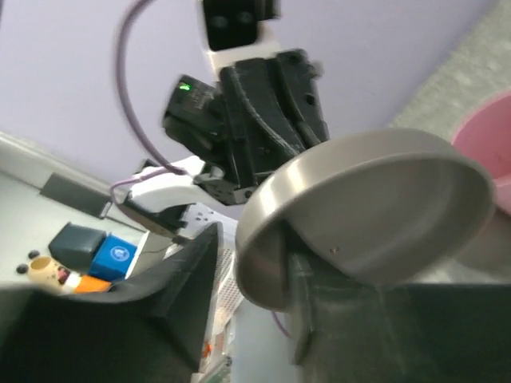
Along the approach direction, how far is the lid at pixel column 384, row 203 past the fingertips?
0.012 meters
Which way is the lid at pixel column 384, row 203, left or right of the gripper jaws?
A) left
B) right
B
